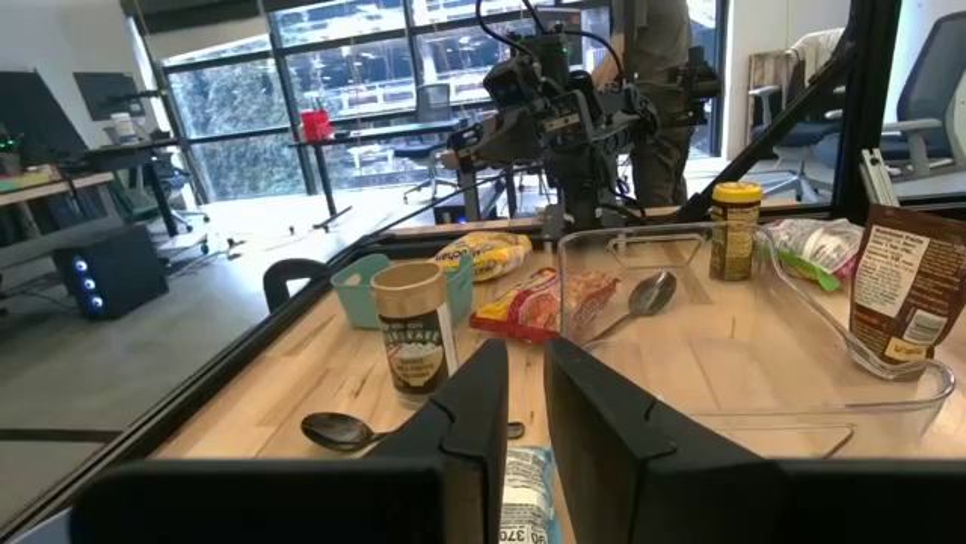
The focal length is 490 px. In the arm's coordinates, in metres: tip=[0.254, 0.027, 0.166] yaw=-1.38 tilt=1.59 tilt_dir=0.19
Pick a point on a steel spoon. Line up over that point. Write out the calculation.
Steel spoon: pixel (337, 431)
Spot straight below the gripper: below the picture
Offset right in the picture ≈ -0.145 m
Offset up in the picture ≈ 0.212 m
Picture right, in the arm's axes = (cos(yaw), sin(yaw)) = (cos(-1.38), sin(-1.38)) = (0.190, -0.982)
Picture up, in the arm's axes = (-sin(yaw), cos(yaw)) = (0.982, 0.190)
Move = offset right × picture right + offset up × picture up = -0.145 × (0.190, -0.982) + 0.212 × (0.982, 0.190) = (0.181, 0.183) m
New position = tip + move = (0.254, 0.027) + (0.181, 0.183) = (0.435, 0.210) m
Distance to move = √(0.181² + 0.183²) = 0.257 m
Lined up already (within 0.02 m)? 0.257 ≥ 0.02, so no
